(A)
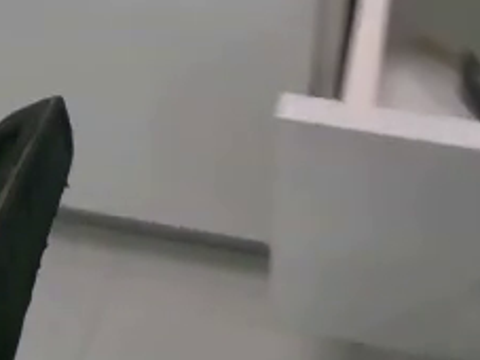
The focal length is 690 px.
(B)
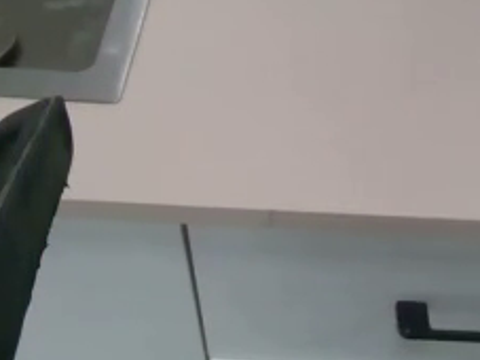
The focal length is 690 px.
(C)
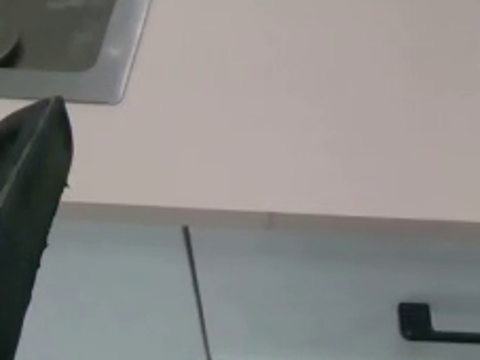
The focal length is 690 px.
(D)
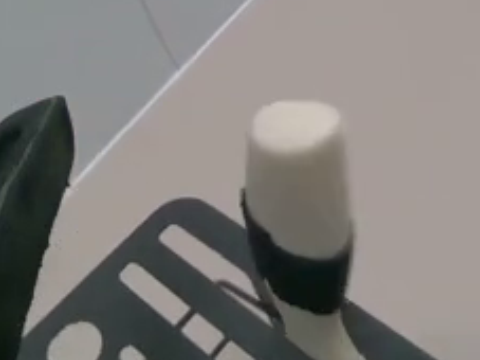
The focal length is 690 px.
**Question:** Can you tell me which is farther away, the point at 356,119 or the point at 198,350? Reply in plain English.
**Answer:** I think the point at 356,119.

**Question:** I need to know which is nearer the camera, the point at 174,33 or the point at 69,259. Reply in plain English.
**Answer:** That's the point at 69,259.

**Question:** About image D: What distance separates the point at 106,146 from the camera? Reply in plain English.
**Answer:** Looks like 64.6 centimeters.

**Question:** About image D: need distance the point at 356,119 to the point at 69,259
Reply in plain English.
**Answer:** The distance is about 25.7 centimeters.

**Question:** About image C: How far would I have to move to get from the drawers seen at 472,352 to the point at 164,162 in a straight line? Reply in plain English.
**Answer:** About 29.1 centimeters, straight-line.

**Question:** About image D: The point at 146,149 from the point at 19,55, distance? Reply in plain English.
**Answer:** Straight line: 14.0 centimeters.

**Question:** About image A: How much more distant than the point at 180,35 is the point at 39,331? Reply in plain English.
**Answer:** Something like 25.8 centimeters.

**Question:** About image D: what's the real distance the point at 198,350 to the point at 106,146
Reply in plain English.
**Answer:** ~47.1 centimeters

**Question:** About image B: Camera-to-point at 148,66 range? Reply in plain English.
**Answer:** Depth: 42.7 centimeters.

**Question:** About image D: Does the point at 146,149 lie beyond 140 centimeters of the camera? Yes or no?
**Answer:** no

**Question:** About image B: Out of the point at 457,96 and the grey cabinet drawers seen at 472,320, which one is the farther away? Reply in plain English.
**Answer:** The grey cabinet drawers seen at 472,320, by depth.

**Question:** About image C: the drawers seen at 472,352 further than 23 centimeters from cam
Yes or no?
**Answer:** yes

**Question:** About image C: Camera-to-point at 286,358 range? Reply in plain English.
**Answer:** I'd estimate 55.1 centimeters.

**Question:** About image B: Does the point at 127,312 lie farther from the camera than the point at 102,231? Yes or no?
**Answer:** yes

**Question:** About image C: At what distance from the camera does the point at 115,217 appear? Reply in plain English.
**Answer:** That's 37.1 centimeters.

